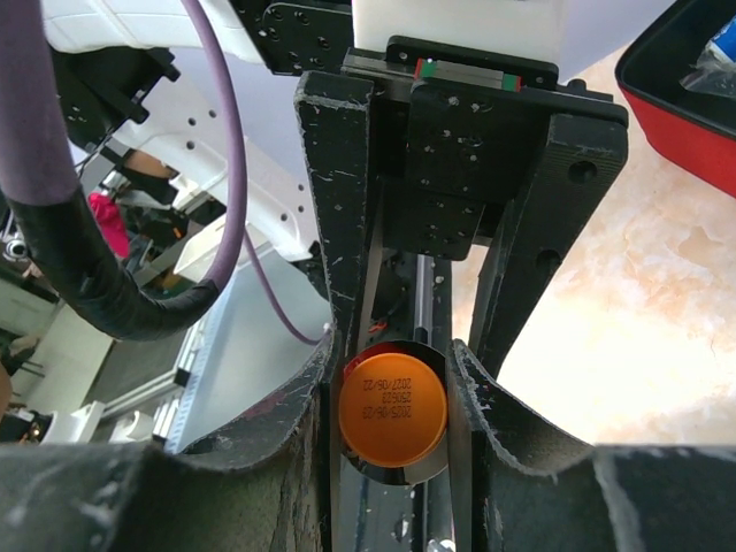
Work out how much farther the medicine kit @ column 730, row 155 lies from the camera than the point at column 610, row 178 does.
20.1 cm
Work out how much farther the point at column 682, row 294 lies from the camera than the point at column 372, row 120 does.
22.5 cm
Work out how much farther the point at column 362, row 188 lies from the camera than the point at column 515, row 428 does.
7.1 cm
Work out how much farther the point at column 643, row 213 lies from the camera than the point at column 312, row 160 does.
28.1 cm
